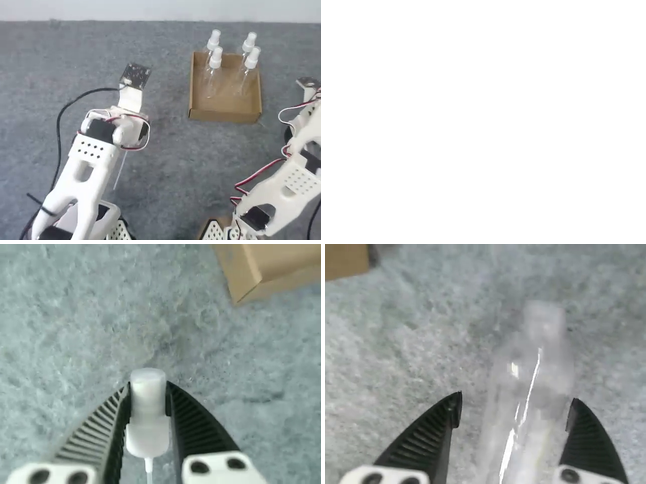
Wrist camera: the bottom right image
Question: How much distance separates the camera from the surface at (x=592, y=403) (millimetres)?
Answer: about 146 millimeters

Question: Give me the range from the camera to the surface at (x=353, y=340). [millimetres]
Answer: about 139 millimeters

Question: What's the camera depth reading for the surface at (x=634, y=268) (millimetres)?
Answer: about 108 millimeters

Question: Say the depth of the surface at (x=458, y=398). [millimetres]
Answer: about 120 millimeters

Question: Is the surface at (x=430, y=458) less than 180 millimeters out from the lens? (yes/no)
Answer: yes

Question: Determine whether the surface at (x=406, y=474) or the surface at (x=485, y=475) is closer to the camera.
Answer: the surface at (x=406, y=474)

